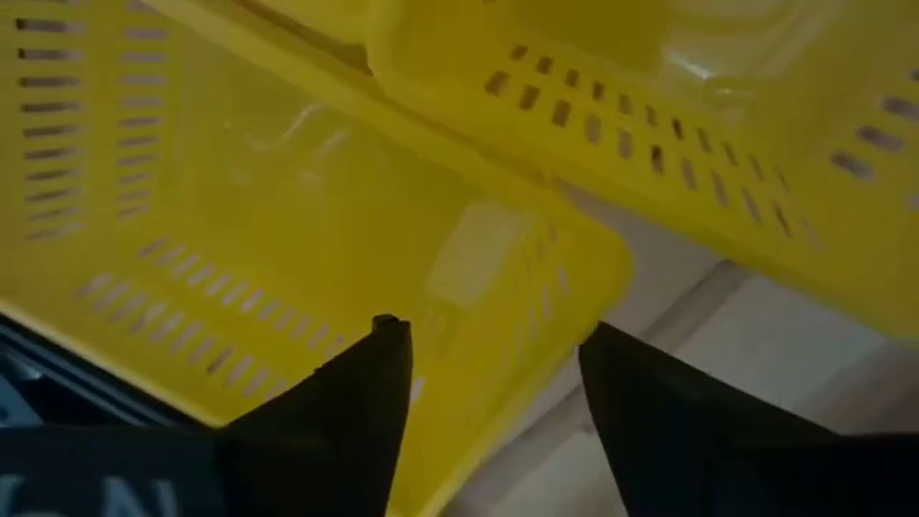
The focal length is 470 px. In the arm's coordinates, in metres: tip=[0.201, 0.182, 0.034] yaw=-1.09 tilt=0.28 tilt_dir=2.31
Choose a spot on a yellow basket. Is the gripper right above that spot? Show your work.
Yellow basket: pixel (224, 224)
Spot straight below the gripper: (517, 311)
Gap right in the image ≈ -0.111 m
Gap up in the image ≈ 0.007 m
Image right, in the arm's axes = (cos(yaw), sin(yaw)) = (cos(-1.09), sin(-1.09)) = (0.462, -0.887)
Image up, in the arm's axes = (-sin(yaw), cos(yaw)) = (0.887, 0.462)
Move = gap right × image right + gap up × image up = -0.111 × (0.462, -0.887) + 0.007 × (0.887, 0.462) = (-0.045, 0.102) m
Goal = tip + move = (0.201, 0.182) + (-0.045, 0.102) = (0.156, 0.284) m
Distance to move = √((-0.045)² + 0.102²) = 0.111 m
Lined up (within 0.02 m)? 0.111 ≥ 0.02, so no
